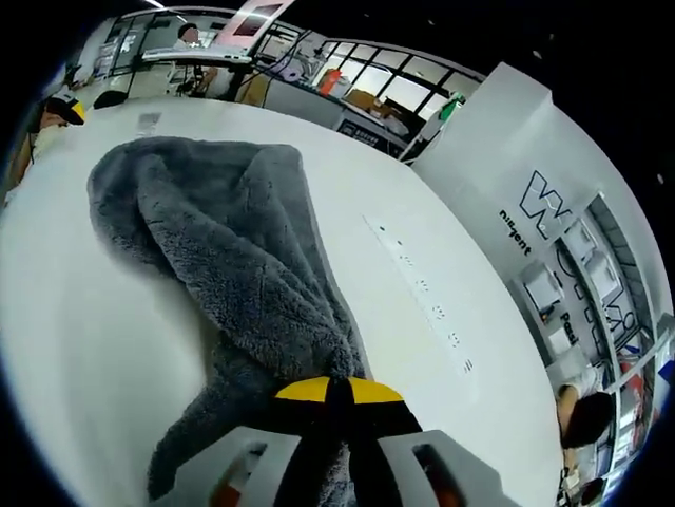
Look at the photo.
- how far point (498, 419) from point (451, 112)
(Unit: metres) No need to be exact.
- Roughly 2.53 m.
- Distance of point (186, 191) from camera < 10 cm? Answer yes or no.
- no
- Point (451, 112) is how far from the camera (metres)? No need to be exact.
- Somewhere near 1.64 m.
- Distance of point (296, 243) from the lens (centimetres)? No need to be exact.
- About 17 cm from the camera.
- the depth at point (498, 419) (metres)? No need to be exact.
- Depth: 0.20 m.
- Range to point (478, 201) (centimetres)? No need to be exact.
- Looks like 184 cm.
